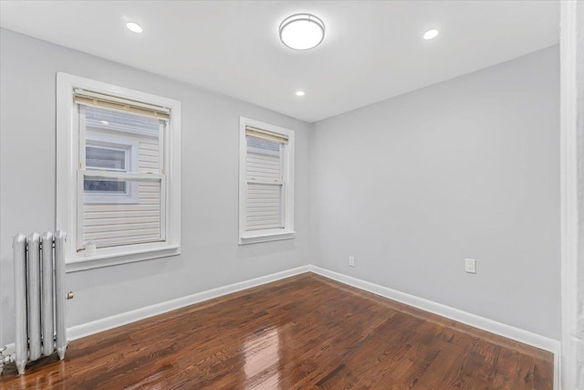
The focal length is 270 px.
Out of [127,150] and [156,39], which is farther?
[127,150]

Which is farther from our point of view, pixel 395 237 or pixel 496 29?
pixel 395 237

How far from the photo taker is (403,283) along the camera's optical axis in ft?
9.97

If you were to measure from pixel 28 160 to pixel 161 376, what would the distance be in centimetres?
190

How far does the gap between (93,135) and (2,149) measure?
1.97 ft

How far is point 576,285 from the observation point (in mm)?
254

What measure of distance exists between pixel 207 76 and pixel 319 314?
267 centimetres

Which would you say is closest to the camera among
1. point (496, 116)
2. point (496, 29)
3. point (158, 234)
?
point (496, 29)

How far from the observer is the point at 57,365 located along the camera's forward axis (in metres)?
1.90

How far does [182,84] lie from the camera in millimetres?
2859

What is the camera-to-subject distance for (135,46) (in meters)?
2.20

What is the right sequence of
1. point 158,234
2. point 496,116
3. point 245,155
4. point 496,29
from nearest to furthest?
point 496,29
point 496,116
point 158,234
point 245,155

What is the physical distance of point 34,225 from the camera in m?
2.08

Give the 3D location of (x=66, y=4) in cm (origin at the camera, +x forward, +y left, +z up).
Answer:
(177, 149, 126)

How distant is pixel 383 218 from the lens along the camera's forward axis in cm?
324

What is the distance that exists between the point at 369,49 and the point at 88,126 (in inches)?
99.9

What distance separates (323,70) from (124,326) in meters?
3.00

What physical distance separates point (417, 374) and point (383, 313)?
35.4 inches

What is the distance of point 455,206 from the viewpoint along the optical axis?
104 inches

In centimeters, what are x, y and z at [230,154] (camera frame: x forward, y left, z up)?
(324, 75, 49)

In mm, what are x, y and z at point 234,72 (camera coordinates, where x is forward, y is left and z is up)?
(2627, 569, 1201)

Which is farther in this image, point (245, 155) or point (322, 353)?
point (245, 155)

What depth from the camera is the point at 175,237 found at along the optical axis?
279cm
